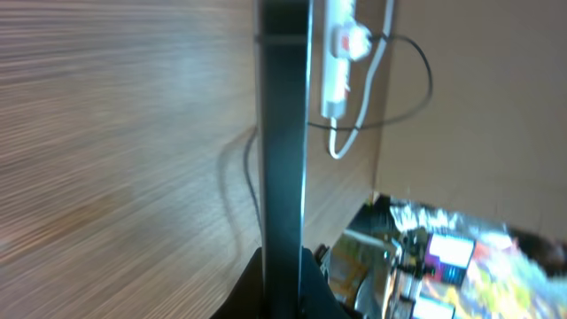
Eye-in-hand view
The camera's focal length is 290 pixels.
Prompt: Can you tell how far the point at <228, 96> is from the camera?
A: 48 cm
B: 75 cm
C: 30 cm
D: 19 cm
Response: C

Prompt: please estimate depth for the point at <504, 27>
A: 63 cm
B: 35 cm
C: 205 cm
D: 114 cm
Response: A

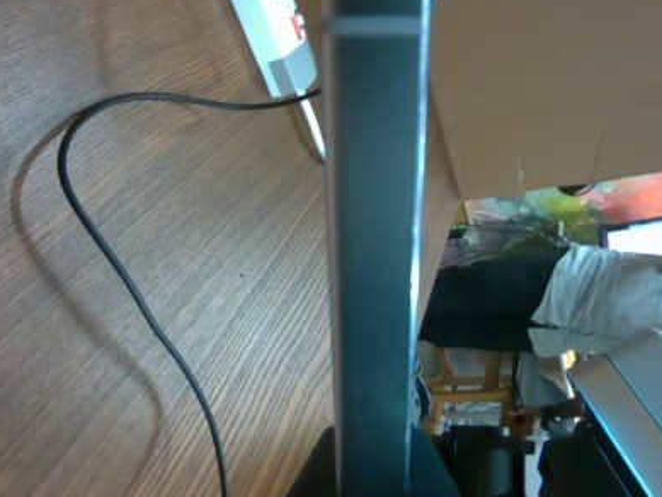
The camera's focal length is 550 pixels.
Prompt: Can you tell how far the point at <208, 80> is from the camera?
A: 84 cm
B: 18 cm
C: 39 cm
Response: C

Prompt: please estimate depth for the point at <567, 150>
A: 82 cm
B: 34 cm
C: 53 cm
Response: A

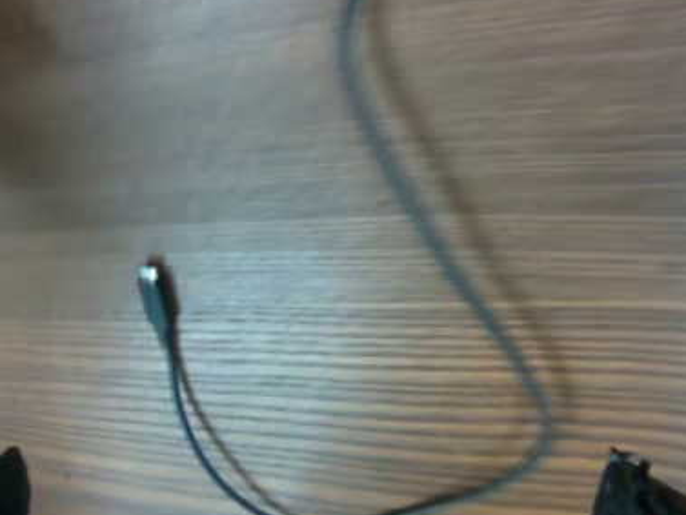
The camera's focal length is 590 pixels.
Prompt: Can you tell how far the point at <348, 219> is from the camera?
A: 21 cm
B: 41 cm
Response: A

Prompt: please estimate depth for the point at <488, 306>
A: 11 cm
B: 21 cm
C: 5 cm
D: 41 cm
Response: B

